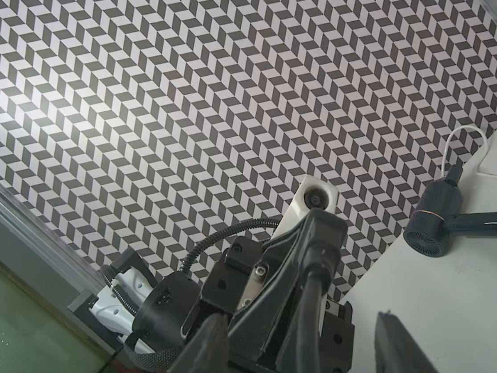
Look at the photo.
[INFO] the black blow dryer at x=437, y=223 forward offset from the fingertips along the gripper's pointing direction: 31 centimetres
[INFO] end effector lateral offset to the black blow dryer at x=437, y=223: 24 centimetres to the right
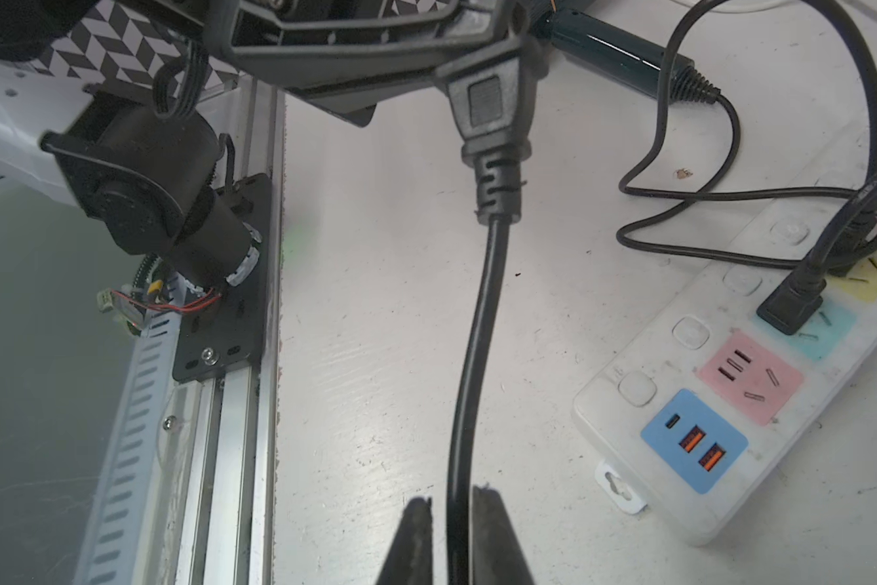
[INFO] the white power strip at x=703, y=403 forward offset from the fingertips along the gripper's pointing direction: 10 centimetres
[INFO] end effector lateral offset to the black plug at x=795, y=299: 18 centimetres to the right
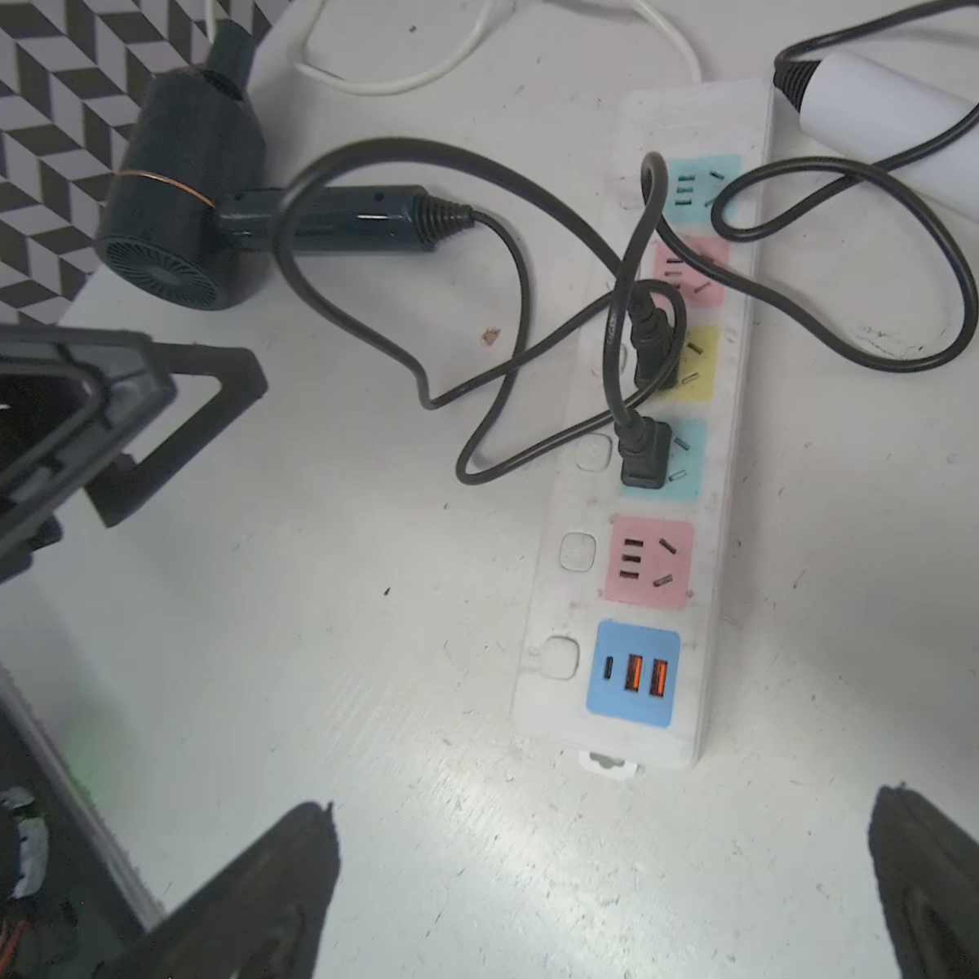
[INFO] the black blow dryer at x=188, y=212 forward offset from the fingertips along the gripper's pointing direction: 29 centimetres
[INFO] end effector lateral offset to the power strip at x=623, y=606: 2 centimetres to the right
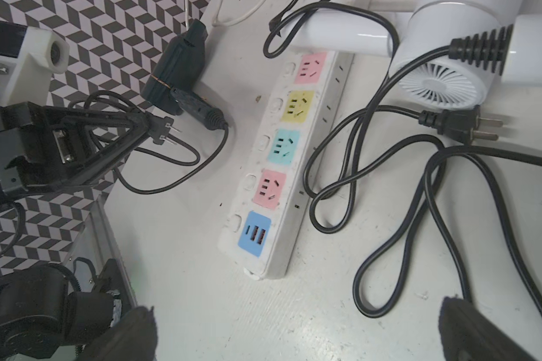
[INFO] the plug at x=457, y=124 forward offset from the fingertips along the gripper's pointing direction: 13 centimetres
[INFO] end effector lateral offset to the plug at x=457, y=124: 13 centimetres to the right
